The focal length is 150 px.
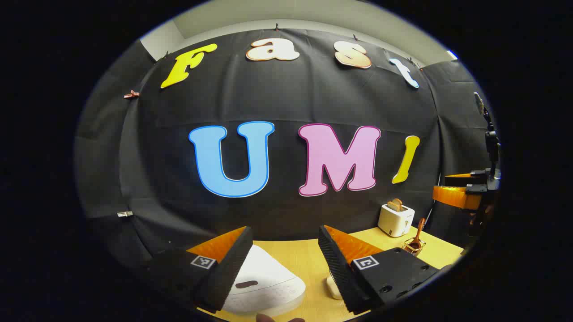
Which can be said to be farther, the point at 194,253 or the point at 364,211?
the point at 364,211

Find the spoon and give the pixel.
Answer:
[420, 232]

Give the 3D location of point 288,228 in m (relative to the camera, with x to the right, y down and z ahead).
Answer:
(0.012, 0.326, 0.601)

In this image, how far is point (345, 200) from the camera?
1.889 ft

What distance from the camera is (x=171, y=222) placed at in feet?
1.702

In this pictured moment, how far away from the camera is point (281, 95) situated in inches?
18.30

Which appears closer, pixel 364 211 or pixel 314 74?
pixel 314 74

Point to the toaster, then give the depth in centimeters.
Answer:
[395, 219], 48.6 centimeters

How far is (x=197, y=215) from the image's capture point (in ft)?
1.798

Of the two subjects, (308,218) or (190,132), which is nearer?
(190,132)

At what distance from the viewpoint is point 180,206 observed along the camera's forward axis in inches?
20.68

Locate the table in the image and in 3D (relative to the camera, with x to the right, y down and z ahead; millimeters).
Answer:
(304,259), at (81, 475, 511)

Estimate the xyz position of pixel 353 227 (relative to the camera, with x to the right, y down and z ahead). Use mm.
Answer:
(352, 367, 629)

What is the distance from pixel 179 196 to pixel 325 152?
0.663m

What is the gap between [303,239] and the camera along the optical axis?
632 millimetres

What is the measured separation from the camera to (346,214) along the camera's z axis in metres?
0.605

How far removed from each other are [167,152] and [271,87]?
0.529 metres

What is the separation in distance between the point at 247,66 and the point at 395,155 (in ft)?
2.508

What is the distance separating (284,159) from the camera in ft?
1.671

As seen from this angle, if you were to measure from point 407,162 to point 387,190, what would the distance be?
17.9cm
